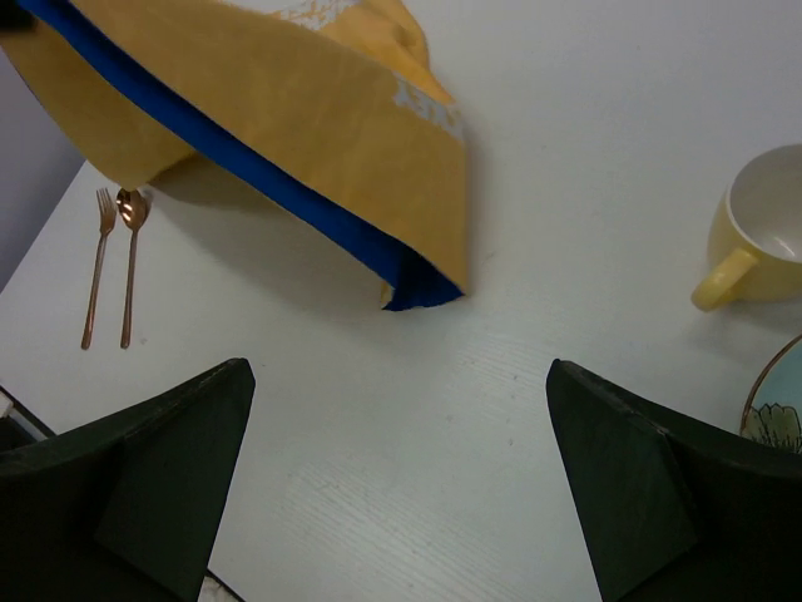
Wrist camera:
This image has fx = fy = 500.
In gripper-forward terms, how far away is the plate at [770, 423] from the tips, in m? 0.068 m.
Can you confirm the yellow cup at [767, 226] lies to the right of the end effector? Return a boolean. True
Left or right: where is the plate at [770, 423] relative to the jaws? Right.
